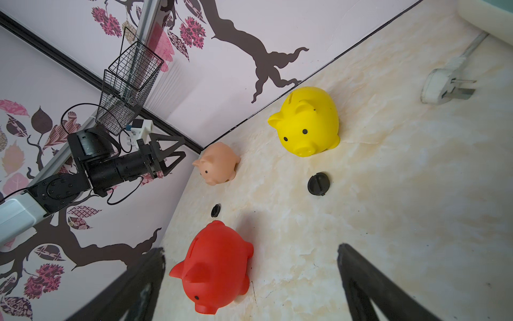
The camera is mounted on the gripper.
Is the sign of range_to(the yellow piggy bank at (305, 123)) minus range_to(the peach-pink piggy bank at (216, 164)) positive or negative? negative
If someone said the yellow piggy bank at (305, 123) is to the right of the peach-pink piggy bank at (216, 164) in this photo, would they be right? yes
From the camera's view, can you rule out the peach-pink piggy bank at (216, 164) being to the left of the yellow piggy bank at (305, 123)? no
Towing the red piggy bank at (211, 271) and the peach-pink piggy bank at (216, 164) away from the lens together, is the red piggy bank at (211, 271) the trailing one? yes
